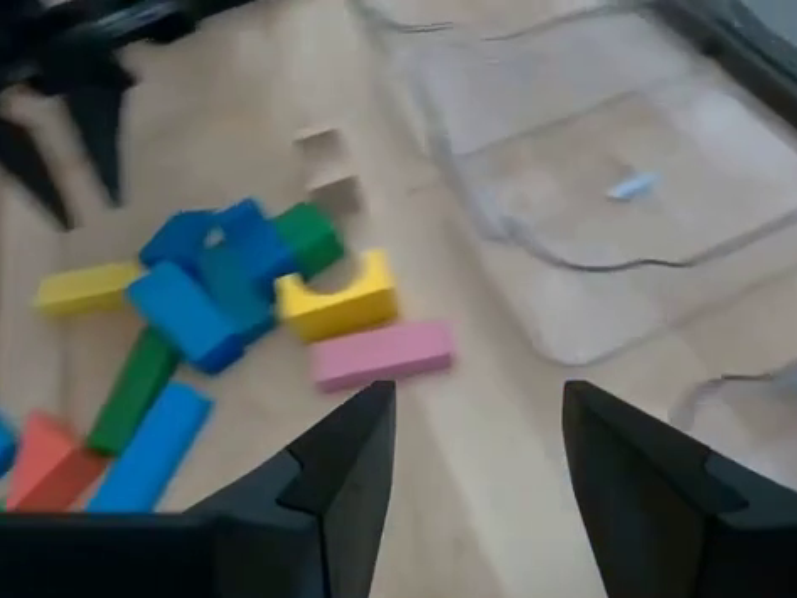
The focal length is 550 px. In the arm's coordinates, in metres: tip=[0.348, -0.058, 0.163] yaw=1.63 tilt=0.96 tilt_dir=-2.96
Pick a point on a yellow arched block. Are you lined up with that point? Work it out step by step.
Yellow arched block: pixel (326, 317)
Where the gripper would land if lowered vertically: (515, 553)
Error right in the image: about -0.094 m
Error up in the image: about 0.119 m
Image right, in the arm's axes = (cos(yaw), sin(yaw)) = (cos(1.63), sin(1.63)) = (-0.059, 0.998)
Image up, in the arm's axes = (-sin(yaw), cos(yaw)) = (-0.998, -0.059)
Move = error right * image right + error up * image up = -0.094 * (-0.059, 0.998) + 0.119 * (-0.998, -0.059) = (-0.113, -0.101) m
New position = tip + move = (0.348, -0.058) + (-0.113, -0.101) = (0.235, -0.159) m
Distance to move = sqrt((-0.113)^2 + (-0.101)^2) = 0.152 m
Lined up (within 0.02 m)? 0.152 >= 0.02, so no
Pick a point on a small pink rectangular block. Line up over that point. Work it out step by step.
Small pink rectangular block: pixel (393, 352)
Where the gripper would land if lowered vertically: (515, 553)
Error right in the image: about -0.056 m
Error up in the image: about 0.098 m
Image right, in the arm's axes = (cos(yaw), sin(yaw)) = (cos(1.63), sin(1.63)) = (-0.059, 0.998)
Image up, in the arm's axes = (-sin(yaw), cos(yaw)) = (-0.998, -0.059)
Move = error right * image right + error up * image up = -0.056 * (-0.059, 0.998) + 0.098 * (-0.998, -0.059) = (-0.095, -0.062) m
New position = tip + move = (0.348, -0.058) + (-0.095, -0.062) = (0.253, -0.120) m
Distance to move = sqrt((-0.095)^2 + (-0.062)^2) = 0.113 m
Lined up before moving (within 0.02 m)? 0.113 >= 0.02, so no
